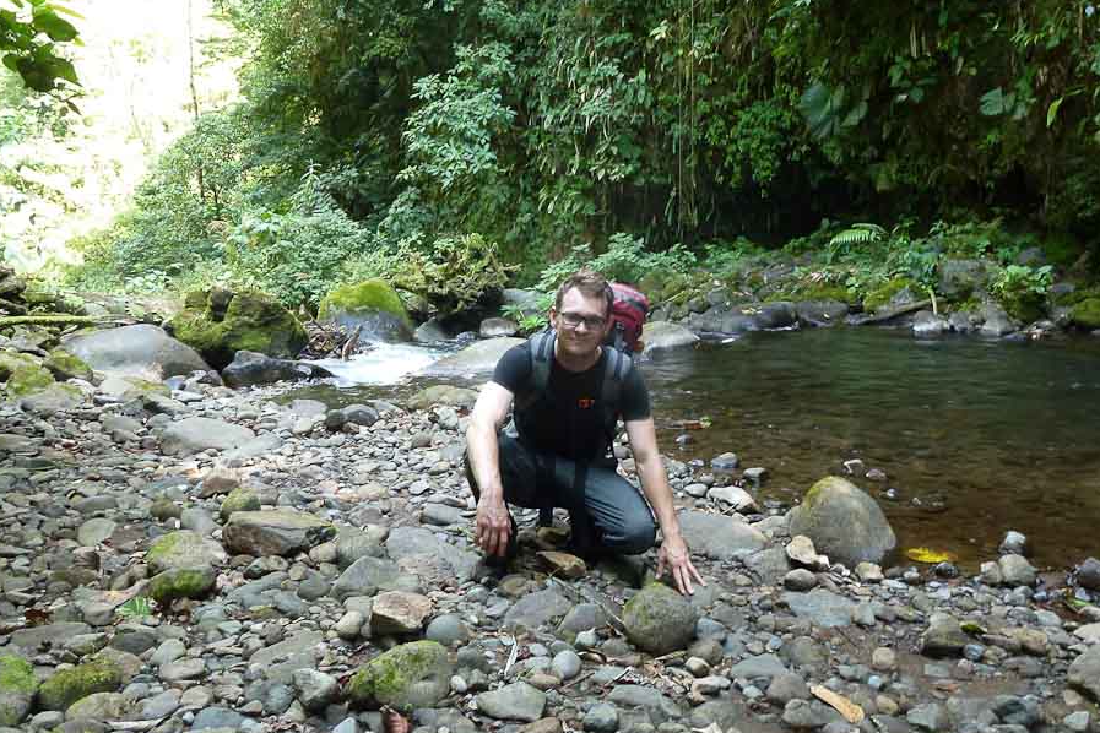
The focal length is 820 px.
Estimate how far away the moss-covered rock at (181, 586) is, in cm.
268.6
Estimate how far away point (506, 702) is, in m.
2.168
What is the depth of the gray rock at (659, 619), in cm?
258.8
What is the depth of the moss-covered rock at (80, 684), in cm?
210.4
